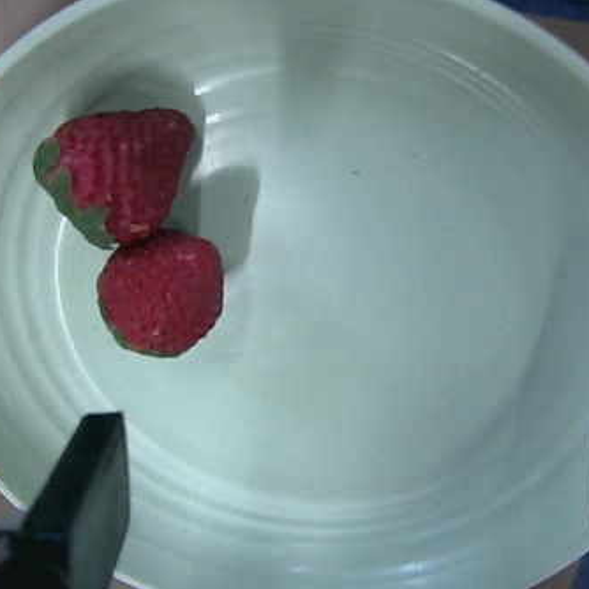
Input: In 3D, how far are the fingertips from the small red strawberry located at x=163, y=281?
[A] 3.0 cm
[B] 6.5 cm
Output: [B]
